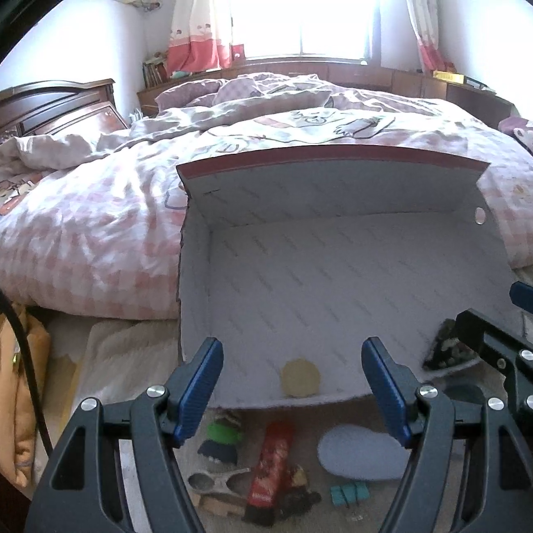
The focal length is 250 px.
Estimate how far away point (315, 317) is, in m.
0.204
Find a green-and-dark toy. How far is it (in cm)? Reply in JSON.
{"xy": [222, 441], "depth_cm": 14.4}
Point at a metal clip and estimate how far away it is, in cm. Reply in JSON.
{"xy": [215, 482], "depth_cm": 12.5}
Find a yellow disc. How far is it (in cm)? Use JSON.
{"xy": [300, 376], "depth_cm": 17.7}
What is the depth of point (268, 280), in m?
0.217
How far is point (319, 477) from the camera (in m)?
0.134
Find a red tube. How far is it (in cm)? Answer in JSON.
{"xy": [271, 471], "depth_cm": 12.8}
